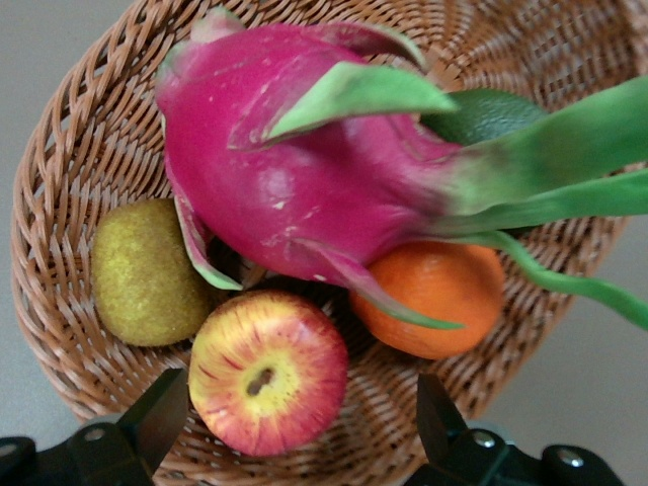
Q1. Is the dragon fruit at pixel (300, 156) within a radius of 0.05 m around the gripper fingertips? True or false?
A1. False.

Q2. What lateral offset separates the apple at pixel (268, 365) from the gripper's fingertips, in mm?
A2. It comes to 14 mm left.

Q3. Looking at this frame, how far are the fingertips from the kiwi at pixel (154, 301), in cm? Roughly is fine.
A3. Around 7 cm to the kiwi at pixel (154, 301).

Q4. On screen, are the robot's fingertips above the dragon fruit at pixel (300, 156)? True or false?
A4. False.

